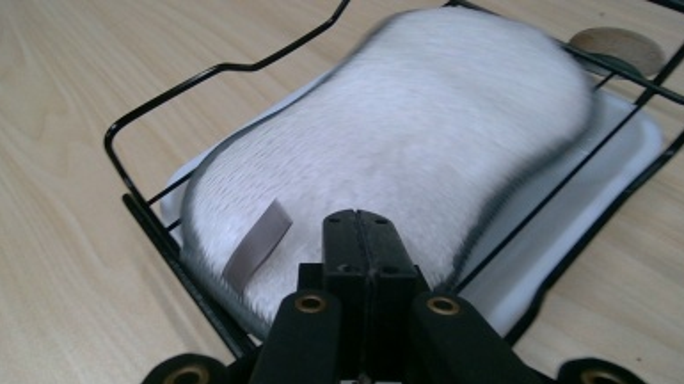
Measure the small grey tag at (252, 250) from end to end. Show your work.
Physical size ≈ 2.3 cm
Edges: (229, 283), (283, 209)
Apparent size = √((283 - 229)² + (283 - 209)²) = 92 px
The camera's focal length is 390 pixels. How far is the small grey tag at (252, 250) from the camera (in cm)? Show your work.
Depth = focal length · physical size / apparent size = 390 · 2.3 / 92 = 9.7 cm
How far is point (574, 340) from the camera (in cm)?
14.1
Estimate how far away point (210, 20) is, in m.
0.280
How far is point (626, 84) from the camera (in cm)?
20.7
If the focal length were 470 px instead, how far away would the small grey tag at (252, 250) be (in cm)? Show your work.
Depth = focal length · physical size / apparent size = 470 · 2.3 / 92 = 11.8 cm
